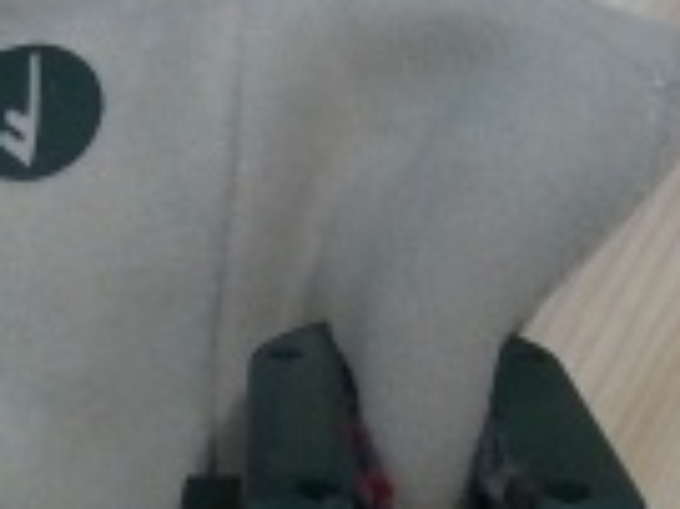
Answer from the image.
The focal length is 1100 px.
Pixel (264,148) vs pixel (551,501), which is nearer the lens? Pixel (551,501) sits closer.
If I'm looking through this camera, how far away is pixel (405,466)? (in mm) It's about 91 millimetres away.
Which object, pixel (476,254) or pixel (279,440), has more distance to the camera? Pixel (476,254) sits farther back.
